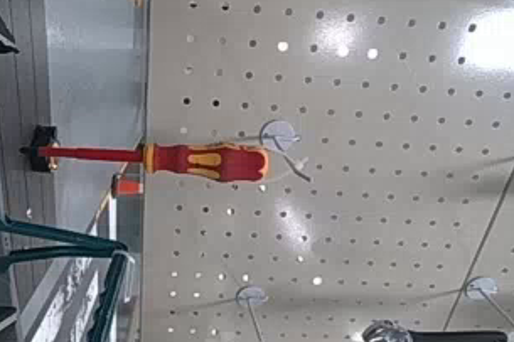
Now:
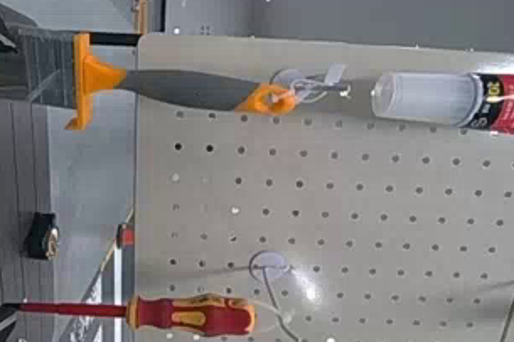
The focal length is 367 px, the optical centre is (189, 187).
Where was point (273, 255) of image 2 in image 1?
[284, 123]
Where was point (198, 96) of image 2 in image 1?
out of view
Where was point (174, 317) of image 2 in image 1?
[190, 159]
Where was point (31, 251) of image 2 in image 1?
[33, 162]
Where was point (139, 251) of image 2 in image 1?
[151, 119]
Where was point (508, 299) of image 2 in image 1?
[505, 175]
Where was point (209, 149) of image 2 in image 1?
[225, 8]
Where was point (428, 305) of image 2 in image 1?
[430, 179]
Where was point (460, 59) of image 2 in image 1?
out of view
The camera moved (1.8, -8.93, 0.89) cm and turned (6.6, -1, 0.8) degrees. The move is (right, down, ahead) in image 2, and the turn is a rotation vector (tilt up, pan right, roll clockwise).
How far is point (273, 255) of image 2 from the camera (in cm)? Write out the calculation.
Same point in image 1: (284, 123)
Lens distortion: small
Corrected for the turn = (284, 123) rotated by (-6.6, 1, -0.8) degrees = (289, 164)
Shift in y = 164 - 255 = -91 px
Pixels from centre = 164 - 187 = -23 px
Depth = (focal length · move down - pixels from centre · move ahead) / shift = (367 · (-8.93) - (-23) · 0.89) / (-91) = (-3277.31 - (-20.47)) / (-91) = -3256.84 / (-91) = 35.8 cm
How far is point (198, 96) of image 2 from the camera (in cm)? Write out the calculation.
Same point in image 1: out of view, so can't triangulate
Estimated depth ≈ 23.5 cm
